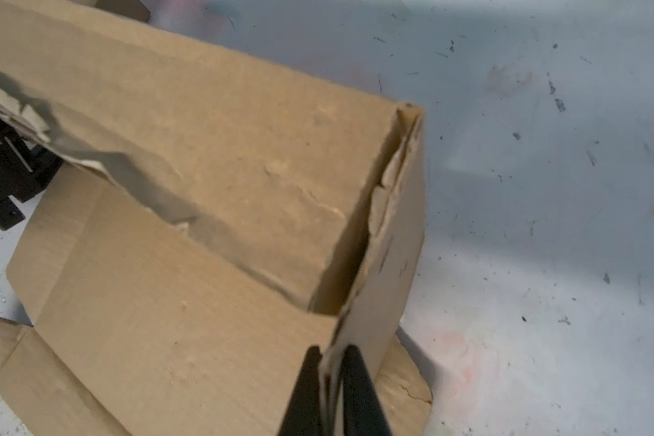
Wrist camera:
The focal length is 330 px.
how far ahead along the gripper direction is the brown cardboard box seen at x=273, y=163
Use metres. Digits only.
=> 0.025
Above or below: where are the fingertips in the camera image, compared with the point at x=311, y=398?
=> above
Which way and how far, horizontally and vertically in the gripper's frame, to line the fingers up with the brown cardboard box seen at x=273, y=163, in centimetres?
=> left by 1.5 / up by 4.7
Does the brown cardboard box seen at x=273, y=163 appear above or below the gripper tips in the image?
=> above
